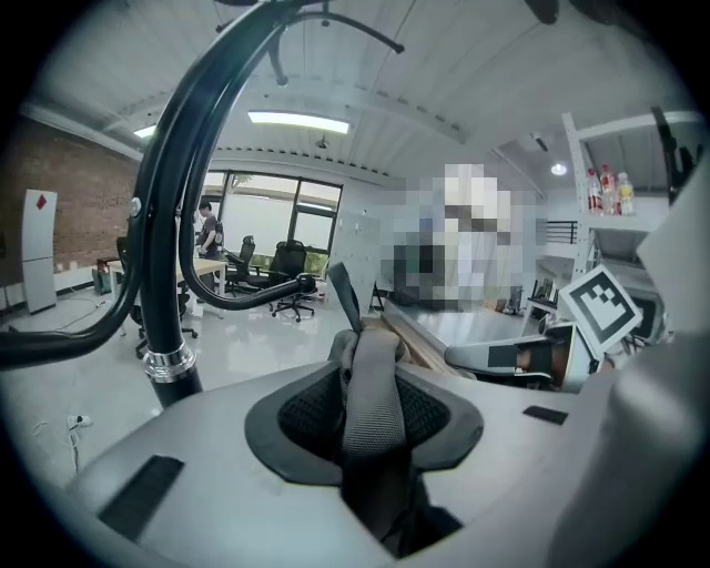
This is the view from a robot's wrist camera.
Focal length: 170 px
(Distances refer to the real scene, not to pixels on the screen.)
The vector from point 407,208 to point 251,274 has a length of 3.47 m.
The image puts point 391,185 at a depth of 3.27 m.
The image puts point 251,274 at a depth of 2.79 m.
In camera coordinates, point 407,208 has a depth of 3.43 m.
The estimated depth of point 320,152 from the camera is 2.68 m.
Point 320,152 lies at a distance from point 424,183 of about 2.09 m.
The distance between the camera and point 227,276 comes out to 2.50 m.
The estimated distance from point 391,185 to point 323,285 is 2.54 m.
